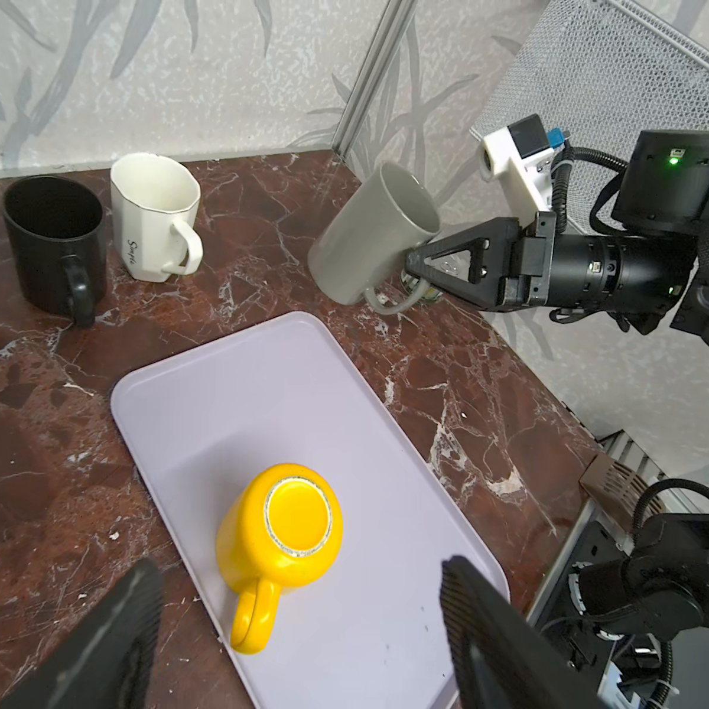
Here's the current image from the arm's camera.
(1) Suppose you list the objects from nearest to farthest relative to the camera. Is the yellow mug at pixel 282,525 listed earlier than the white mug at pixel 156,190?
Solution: yes
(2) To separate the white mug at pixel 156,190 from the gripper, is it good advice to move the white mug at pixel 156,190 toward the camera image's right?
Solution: no
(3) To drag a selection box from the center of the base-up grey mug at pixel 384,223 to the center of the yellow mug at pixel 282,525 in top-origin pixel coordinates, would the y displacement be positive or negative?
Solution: positive
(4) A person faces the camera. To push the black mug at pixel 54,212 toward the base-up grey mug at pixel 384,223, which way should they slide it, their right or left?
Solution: left
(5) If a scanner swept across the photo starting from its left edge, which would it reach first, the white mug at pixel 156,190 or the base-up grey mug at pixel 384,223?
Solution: the white mug
